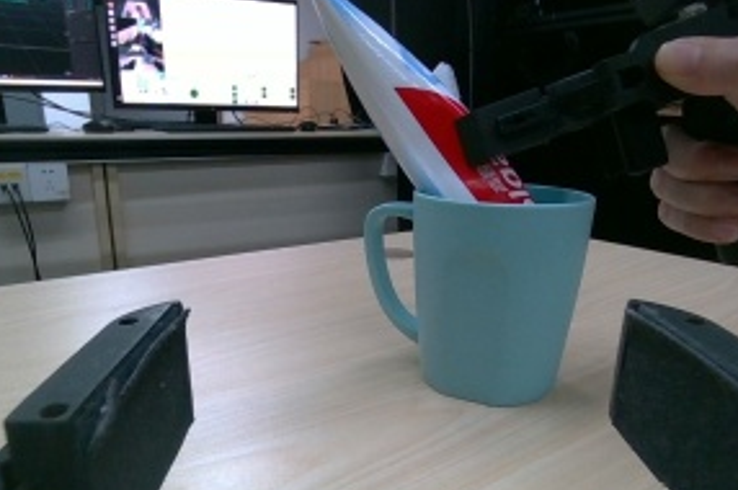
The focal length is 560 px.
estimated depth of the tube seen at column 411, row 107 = 265 millimetres
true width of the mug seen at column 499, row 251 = 102 millimetres
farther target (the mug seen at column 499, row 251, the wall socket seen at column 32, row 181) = the wall socket
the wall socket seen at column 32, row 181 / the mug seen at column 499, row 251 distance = 1312 millimetres
